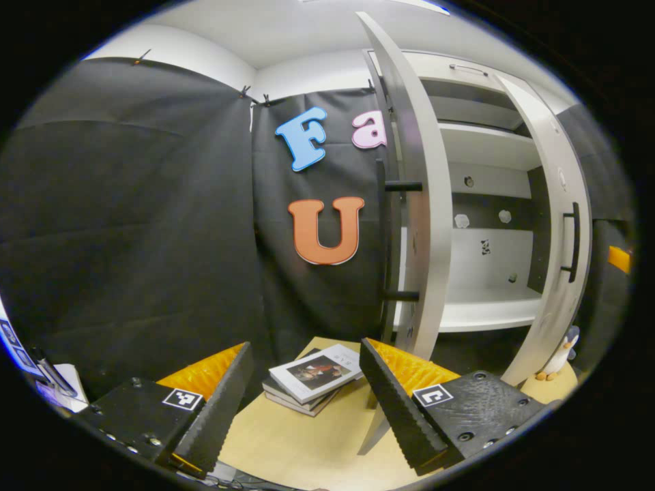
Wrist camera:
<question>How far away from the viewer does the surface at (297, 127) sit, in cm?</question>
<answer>About 95.1 cm.</answer>
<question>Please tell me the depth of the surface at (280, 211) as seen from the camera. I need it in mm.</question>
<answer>I'd say 1008 mm.</answer>
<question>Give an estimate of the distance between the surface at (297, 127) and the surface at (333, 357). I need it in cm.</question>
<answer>Estimated: 116.3 cm.</answer>
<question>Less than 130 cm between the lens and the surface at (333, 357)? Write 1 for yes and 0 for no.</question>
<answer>1</answer>
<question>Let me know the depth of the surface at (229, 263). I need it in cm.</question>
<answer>Maybe 82.9 cm.</answer>
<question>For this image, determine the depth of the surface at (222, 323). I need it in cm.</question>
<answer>Roughly 77.0 cm.</answer>
